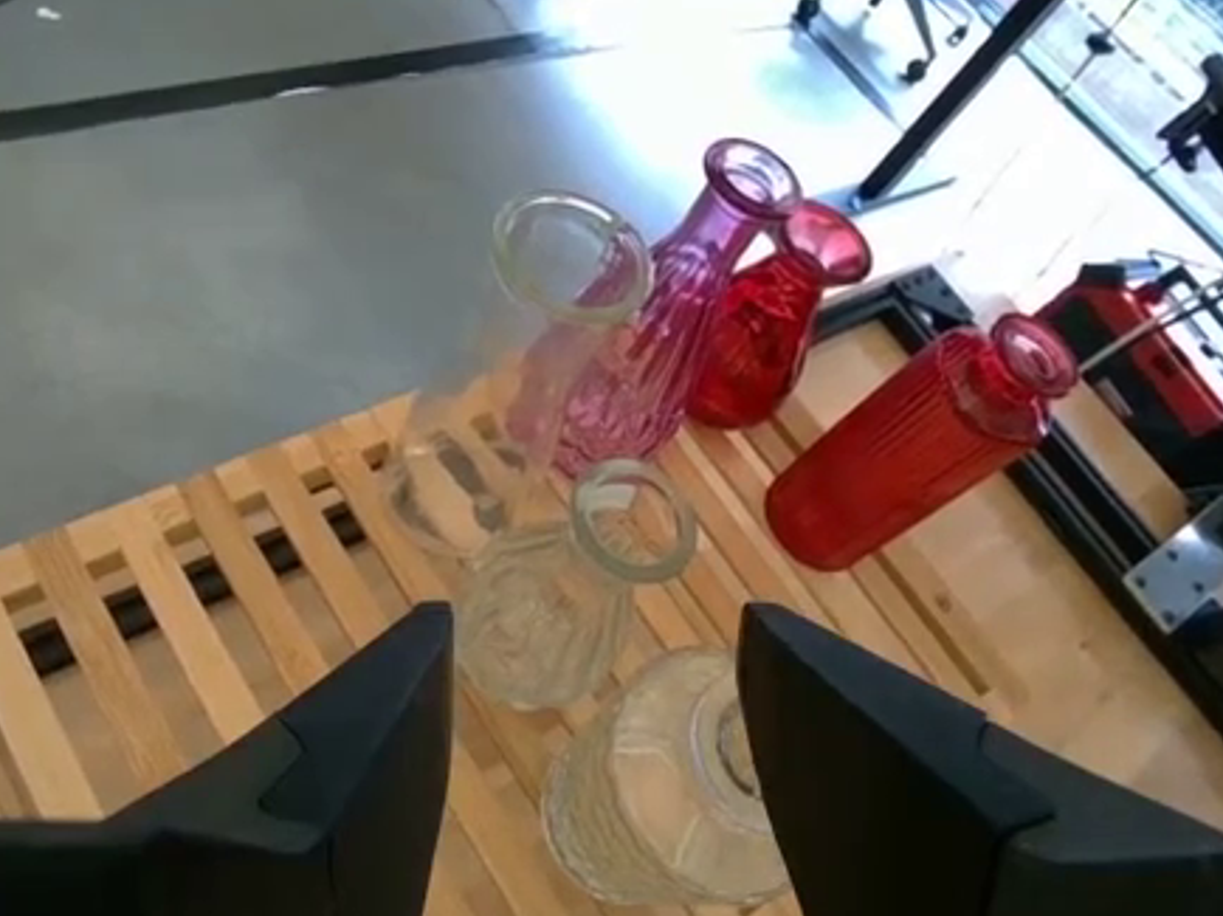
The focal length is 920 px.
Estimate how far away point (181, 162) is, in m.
1.79
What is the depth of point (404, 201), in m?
1.95
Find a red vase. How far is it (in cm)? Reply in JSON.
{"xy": [756, 348], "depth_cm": 39.2}
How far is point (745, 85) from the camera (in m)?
2.61
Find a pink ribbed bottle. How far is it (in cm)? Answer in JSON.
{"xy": [629, 395], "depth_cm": 35.8}
